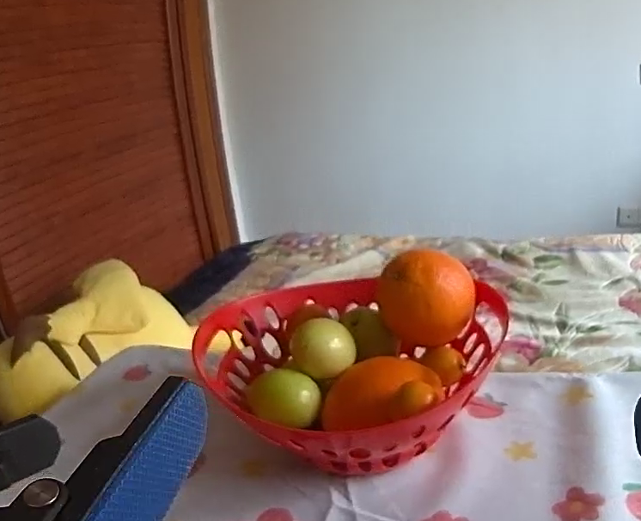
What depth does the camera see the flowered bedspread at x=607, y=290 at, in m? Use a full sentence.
The camera is separated from the flowered bedspread at x=607, y=290 by 1.104 meters.
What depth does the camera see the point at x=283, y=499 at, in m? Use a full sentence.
The camera is separated from the point at x=283, y=499 by 0.374 meters.
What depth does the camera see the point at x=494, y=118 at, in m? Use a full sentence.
The camera is separated from the point at x=494, y=118 by 2.001 meters.
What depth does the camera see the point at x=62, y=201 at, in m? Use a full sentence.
The camera is separated from the point at x=62, y=201 by 1.023 meters.
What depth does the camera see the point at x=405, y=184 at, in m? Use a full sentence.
The camera is separated from the point at x=405, y=184 by 2.269 meters.
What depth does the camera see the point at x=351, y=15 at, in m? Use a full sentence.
The camera is separated from the point at x=351, y=15 by 2.062 meters.
